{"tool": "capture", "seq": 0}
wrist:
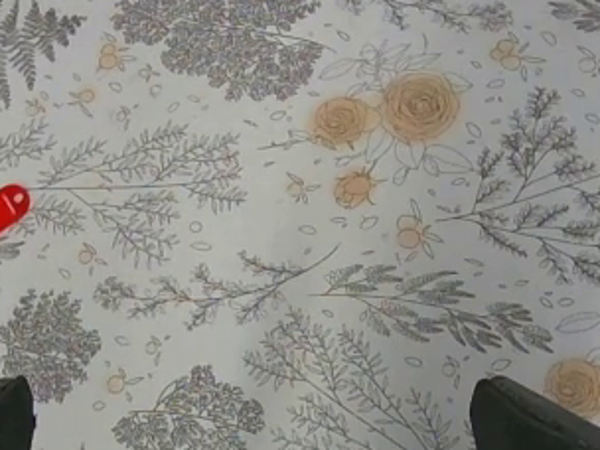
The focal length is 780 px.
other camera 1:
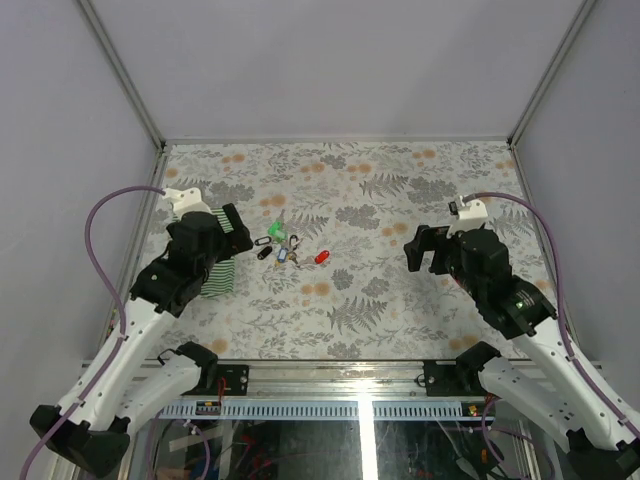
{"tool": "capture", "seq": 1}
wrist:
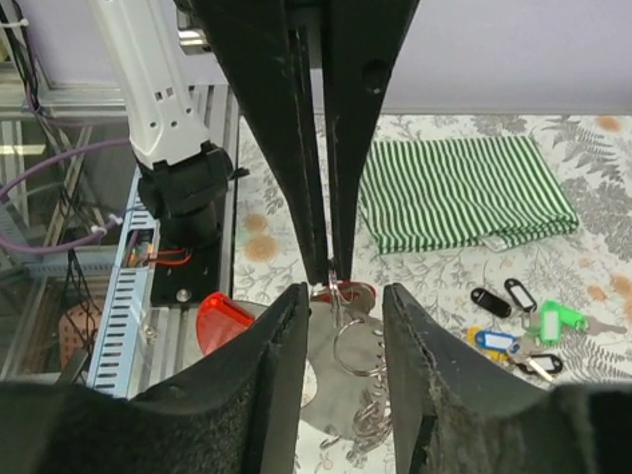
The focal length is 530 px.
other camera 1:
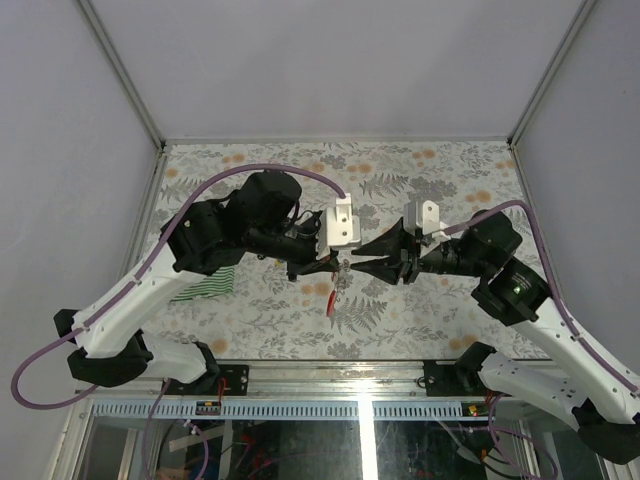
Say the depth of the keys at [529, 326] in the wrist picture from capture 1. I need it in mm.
Approximately 561 mm
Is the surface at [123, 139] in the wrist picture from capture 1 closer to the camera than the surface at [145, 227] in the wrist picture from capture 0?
No
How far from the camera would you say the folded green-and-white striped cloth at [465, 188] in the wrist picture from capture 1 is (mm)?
Approximately 680 mm
